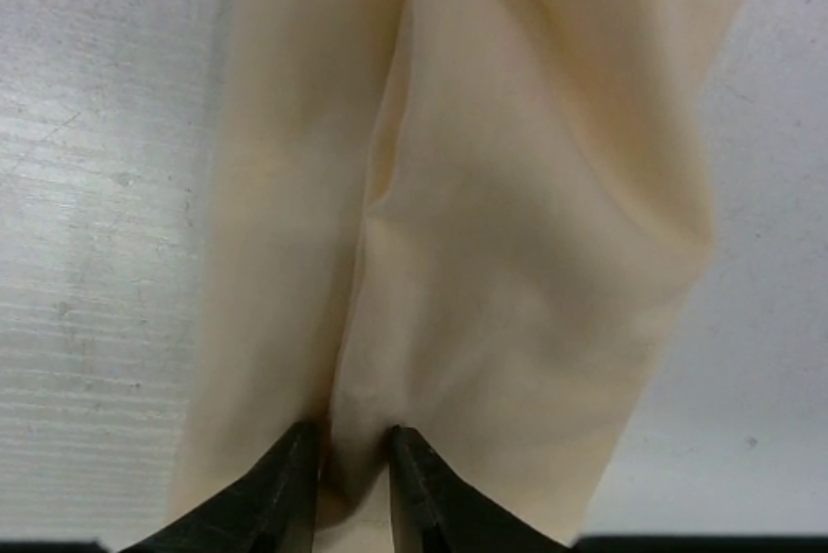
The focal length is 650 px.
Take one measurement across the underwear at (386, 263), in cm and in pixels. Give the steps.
Real size ~ 11.3 cm
Endpoints: (208, 241), (682, 301)
Apparent size = sqrt((682 - 208)**2 + (301 - 241)**2) = 478 px
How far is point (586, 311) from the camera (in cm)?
15.4
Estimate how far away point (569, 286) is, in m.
0.149
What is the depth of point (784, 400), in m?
0.183
